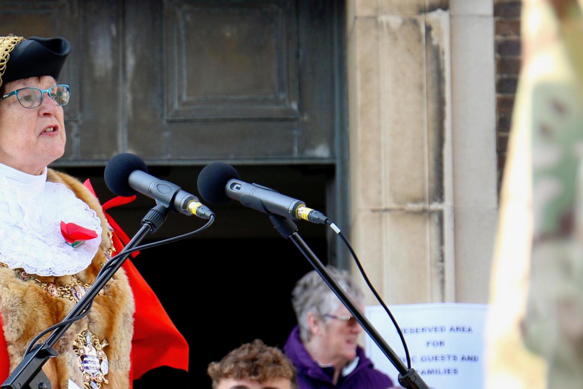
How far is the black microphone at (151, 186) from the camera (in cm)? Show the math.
Edge pixels: (105, 180), (212, 213)
Physical span across the view ≈ 25.8 cm
Span in the image = sqrt((212 - 105)^2 + (213 - 180)^2) = 112 px
Focal length ≈ 2770 px
Distance = focal length * physical span / span in the image = 2770 * 25.8 / 112 = 638.1 cm
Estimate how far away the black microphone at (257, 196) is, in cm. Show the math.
Edge pixels: (199, 191), (328, 218)
Physical span across the view ≈ 29.1 cm
Span in the image = sqrt((328 - 199)^2 + (218 - 191)^2) = 132 px
Distance = focal length * physical span / span in the image = 2770 * 29.1 / 132 = 610.7 cm
